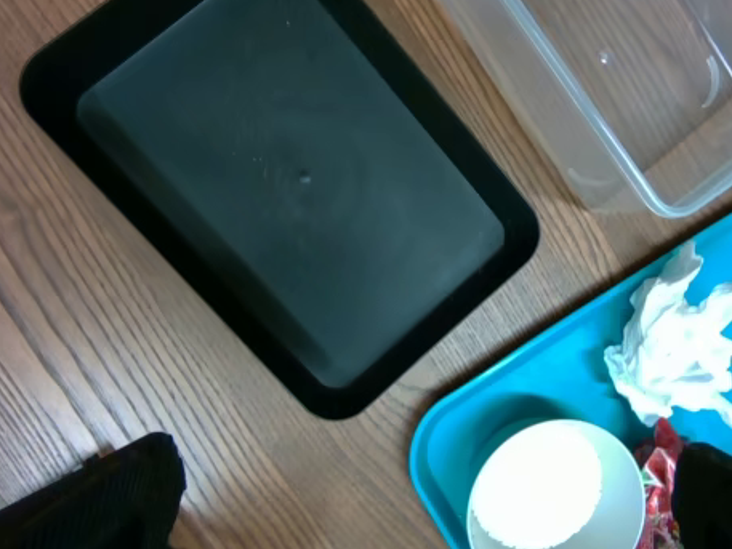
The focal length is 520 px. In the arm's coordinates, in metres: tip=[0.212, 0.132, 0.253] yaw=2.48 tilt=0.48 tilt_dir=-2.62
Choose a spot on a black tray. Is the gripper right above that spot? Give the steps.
Black tray: at (241, 108)
Going straight down, the gripper lands at: (354, 321)
Error right in the image ≈ -0.075 m
Error up in the image ≈ 0.140 m
Image right, in the arm's axes = (cos(yaw), sin(yaw)) = (cos(2.48), sin(2.48)) = (-0.789, 0.614)
Image up, in the arm's axes = (-sin(yaw), cos(yaw)) = (-0.614, -0.789)
Move = error right * image right + error up * image up = -0.075 * (-0.789, 0.614) + 0.140 * (-0.614, -0.789) = (-0.027, -0.157) m
Goal = tip + move = (0.212, 0.132) + (-0.027, -0.157) = (0.185, -0.025) m
Distance to move = sqrt((-0.027)^2 + (-0.157)^2) = 0.159 m
Lined up (within 0.02 m)? 0.159 >= 0.02, so no
